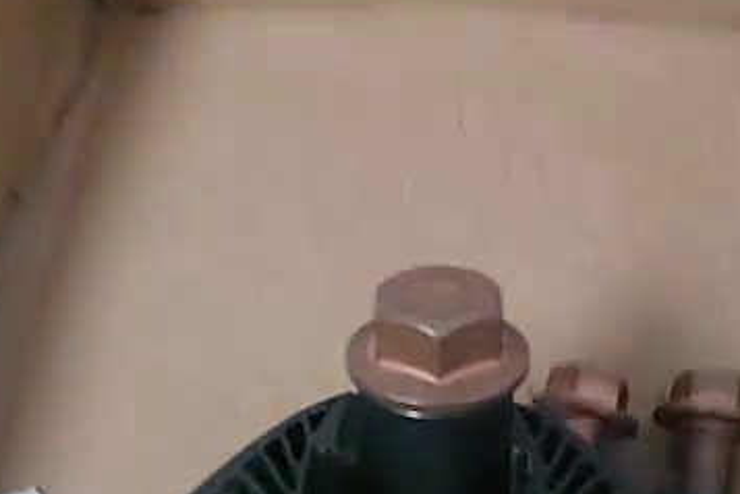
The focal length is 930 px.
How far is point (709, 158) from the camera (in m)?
0.219
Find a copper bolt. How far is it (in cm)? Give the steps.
Position in the image: (707, 414)
Opposite edges: (696, 372), (731, 483)
Apparent span = sqrt((731 - 696)**2 + (483 - 372)**2) = 116 px
Physical span ~ 2.2 cm
Distance from the camera = focal length * physical span / apparent span = 930 * 2.2 / 116 = 17.6 cm
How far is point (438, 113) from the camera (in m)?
0.226
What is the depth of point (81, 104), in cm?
22.8
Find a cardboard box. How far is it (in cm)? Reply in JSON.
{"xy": [202, 52], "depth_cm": 23.6}
